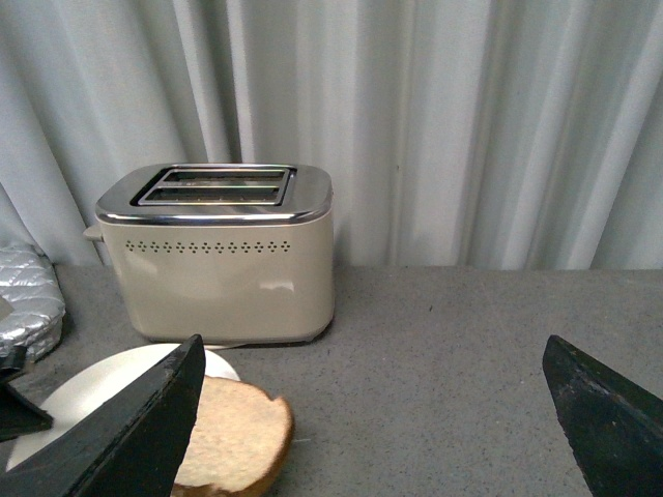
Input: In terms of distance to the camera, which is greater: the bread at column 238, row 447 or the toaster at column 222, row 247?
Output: Probably the toaster.
